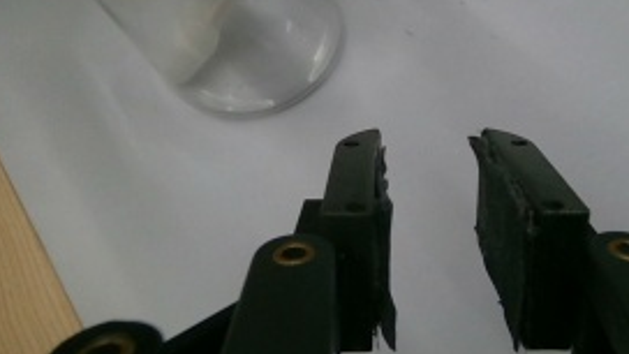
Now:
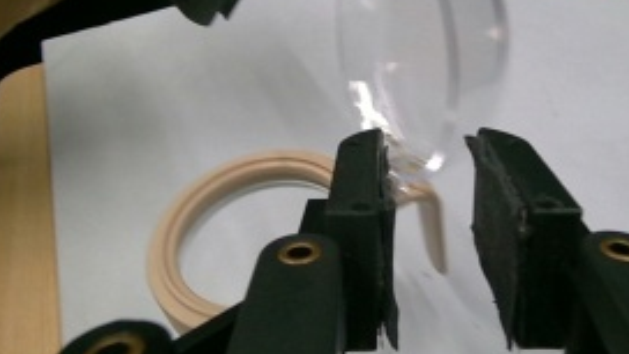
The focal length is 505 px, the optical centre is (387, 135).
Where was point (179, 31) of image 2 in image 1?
out of view
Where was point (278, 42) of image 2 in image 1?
out of view
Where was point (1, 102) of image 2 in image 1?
out of view
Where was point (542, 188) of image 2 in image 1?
on the gripper
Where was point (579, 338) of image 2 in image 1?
on the gripper
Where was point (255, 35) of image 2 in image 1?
out of view
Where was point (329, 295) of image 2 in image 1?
on the gripper
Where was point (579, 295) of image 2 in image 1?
on the gripper
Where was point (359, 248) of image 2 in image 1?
on the gripper
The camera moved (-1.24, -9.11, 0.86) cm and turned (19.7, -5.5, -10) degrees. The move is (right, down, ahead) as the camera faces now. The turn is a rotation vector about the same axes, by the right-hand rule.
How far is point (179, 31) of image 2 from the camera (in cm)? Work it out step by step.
Same point in image 1: out of view, so can't triangulate
Depth by eye ~ 45.6 cm
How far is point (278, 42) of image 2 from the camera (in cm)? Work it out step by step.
Same point in image 1: out of view, so can't triangulate
Depth by eye ~ 43.2 cm
